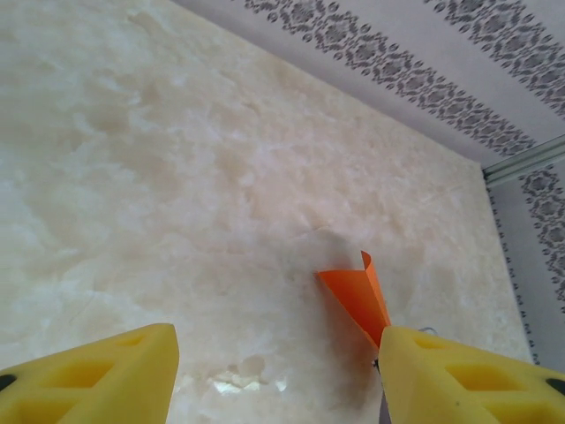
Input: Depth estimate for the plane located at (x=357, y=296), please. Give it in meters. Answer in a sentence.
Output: Along the camera's viewing axis, the plane located at (x=357, y=296) is 0.370 meters out.
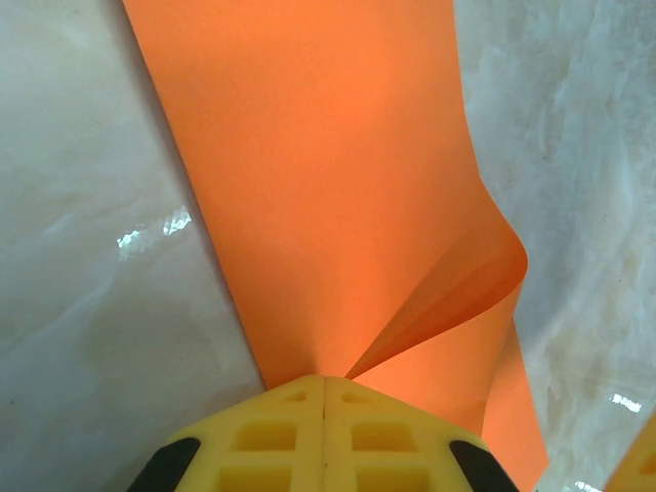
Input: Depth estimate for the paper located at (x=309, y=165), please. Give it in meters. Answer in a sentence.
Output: Along the camera's viewing axis, the paper located at (x=309, y=165) is 0.096 meters out.
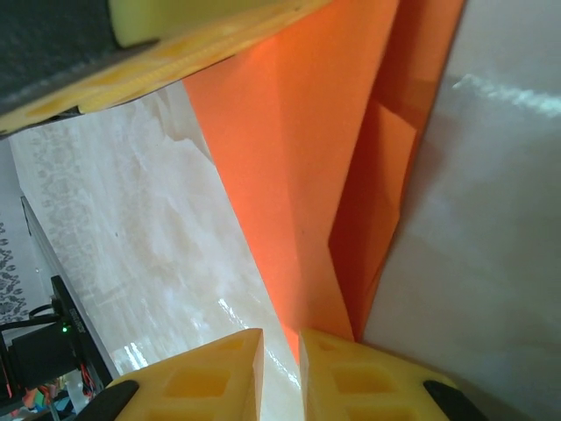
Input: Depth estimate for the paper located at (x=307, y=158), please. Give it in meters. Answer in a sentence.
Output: Along the camera's viewing axis, the paper located at (x=307, y=158) is 0.081 meters out.
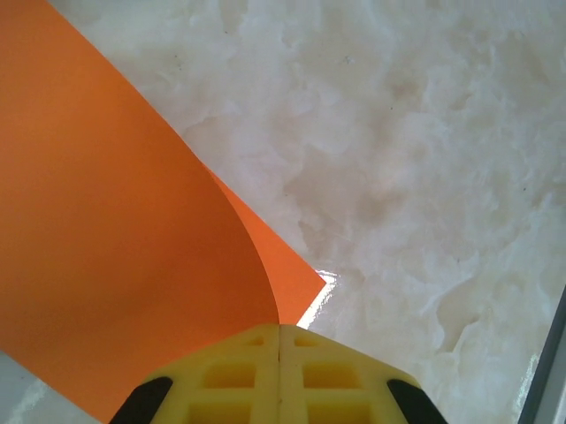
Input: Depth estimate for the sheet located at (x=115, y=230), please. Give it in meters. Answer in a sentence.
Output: Along the camera's viewing axis, the sheet located at (x=115, y=230) is 0.129 meters out.
